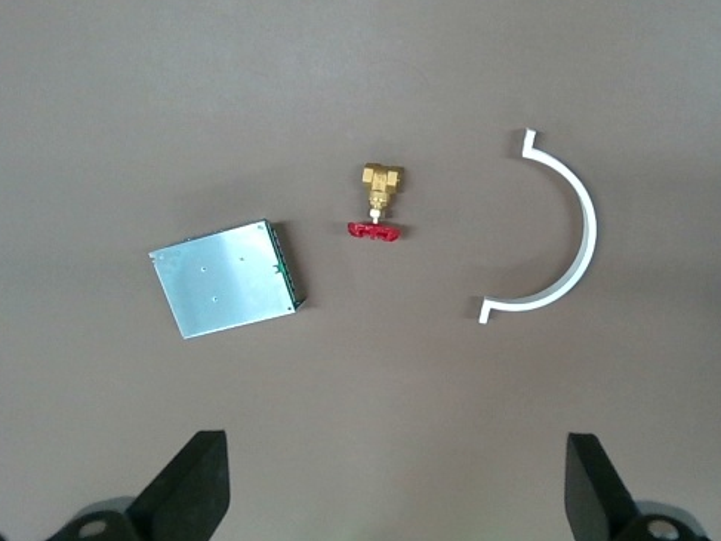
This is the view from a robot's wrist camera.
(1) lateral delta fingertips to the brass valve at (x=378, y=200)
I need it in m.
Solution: left by 0.043
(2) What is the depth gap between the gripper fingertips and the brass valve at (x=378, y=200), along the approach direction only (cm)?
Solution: 40.4
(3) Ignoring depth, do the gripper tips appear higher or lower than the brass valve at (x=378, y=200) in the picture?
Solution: lower
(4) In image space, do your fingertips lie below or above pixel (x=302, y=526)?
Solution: above
